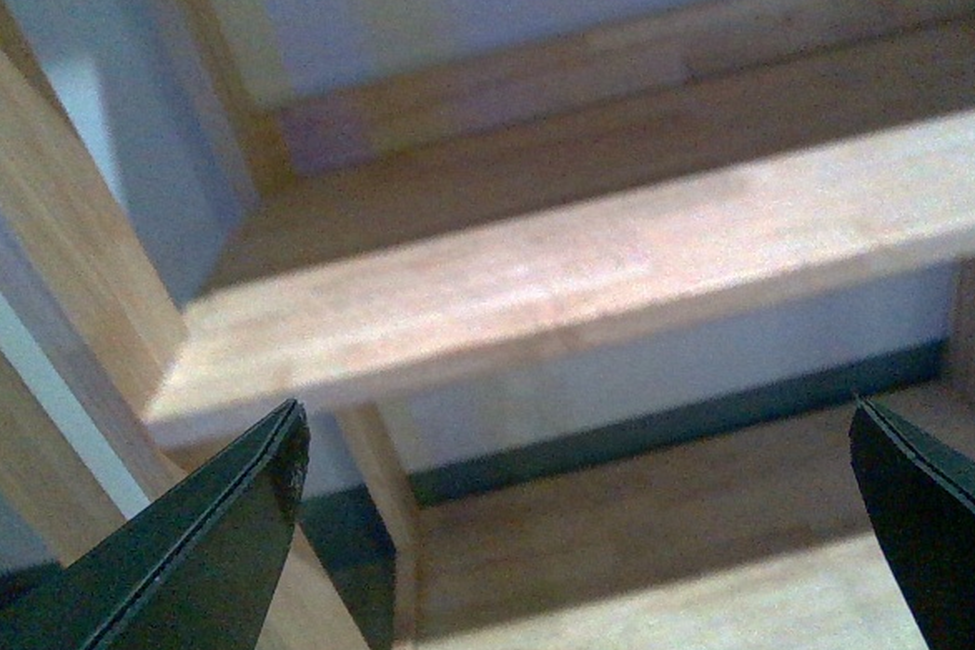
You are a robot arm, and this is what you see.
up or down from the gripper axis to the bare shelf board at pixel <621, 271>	down
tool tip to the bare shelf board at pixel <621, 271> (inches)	8
